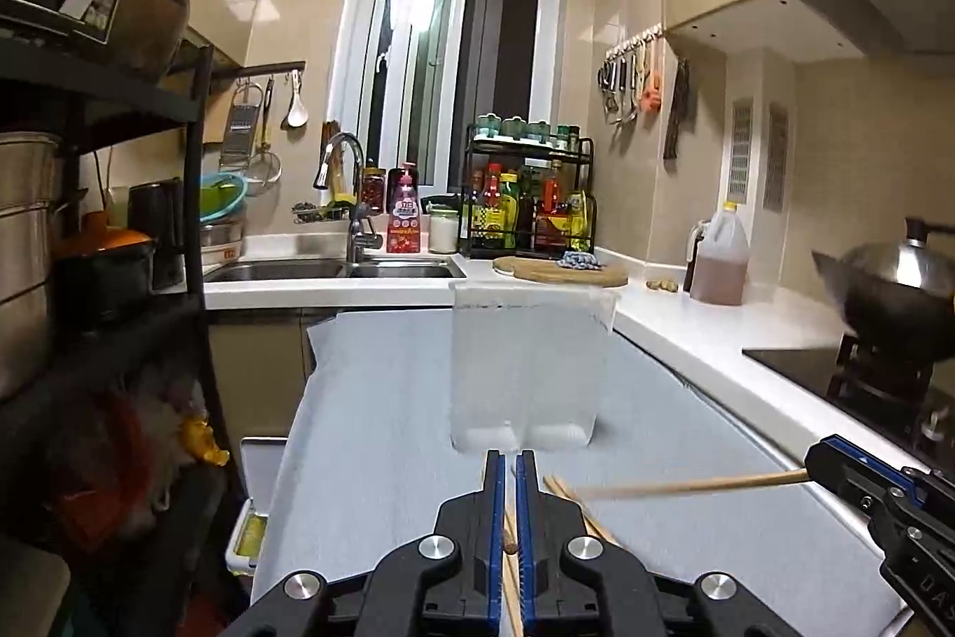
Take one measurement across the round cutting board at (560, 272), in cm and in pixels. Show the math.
Actual size: about 33.5 cm
Edge pixels: (493, 266), (627, 278)
Size in pixels = sqrt((627 - 493)^2 + (278 - 266)^2) = 135 px
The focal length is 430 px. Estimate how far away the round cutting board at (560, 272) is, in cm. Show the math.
Depth = focal length * actual size / size in pixels = 430 * 33.5 / 135 = 106.7 cm
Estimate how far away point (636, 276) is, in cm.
109.7
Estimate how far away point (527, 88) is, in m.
1.323
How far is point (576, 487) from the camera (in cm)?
35.8
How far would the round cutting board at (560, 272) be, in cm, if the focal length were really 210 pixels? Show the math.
Depth = focal length * actual size / size in pixels = 210 * 33.5 / 135 = 52.1 cm
